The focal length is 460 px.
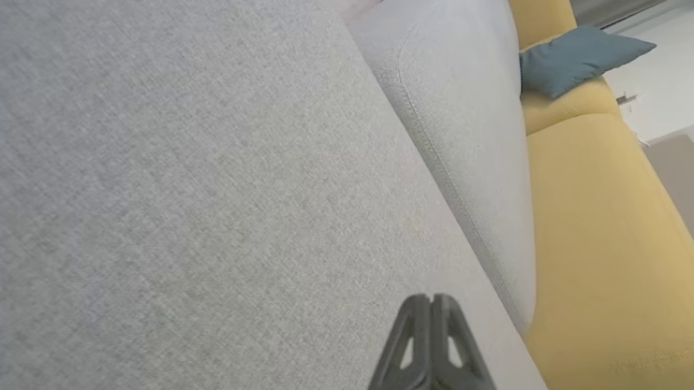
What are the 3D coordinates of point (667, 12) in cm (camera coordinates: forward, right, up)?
(288.6, 210.6, 123.4)

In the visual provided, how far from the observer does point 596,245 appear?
0.936 meters

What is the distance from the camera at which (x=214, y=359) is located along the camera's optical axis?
6.89 inches

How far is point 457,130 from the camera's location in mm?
680

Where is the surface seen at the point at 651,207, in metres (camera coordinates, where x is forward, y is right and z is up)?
(0.977, 0.710, -0.019)

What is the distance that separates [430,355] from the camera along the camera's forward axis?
8.0 cm

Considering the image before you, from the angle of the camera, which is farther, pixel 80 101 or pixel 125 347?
pixel 80 101

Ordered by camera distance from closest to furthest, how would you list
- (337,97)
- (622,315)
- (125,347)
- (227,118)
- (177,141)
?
1. (125,347)
2. (177,141)
3. (227,118)
4. (337,97)
5. (622,315)

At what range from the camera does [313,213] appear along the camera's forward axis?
254 millimetres

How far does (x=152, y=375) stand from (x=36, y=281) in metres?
0.044

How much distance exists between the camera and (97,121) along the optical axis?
180mm

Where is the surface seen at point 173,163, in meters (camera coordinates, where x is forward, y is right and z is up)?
(0.197, -0.067, 0.011)

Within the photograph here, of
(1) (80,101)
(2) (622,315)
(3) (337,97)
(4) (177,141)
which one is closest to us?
(1) (80,101)

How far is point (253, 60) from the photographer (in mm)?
271

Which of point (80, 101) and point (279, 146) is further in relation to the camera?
point (279, 146)

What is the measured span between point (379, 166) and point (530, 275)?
58.7 cm

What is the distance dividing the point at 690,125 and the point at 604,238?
113.4 cm

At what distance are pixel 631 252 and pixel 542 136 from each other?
0.774m

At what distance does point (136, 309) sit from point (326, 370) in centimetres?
9.2

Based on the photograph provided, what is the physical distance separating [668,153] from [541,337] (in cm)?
125.1

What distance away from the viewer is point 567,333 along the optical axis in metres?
0.773

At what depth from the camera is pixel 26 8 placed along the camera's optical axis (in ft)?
0.583

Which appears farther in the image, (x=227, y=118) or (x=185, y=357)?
(x=227, y=118)
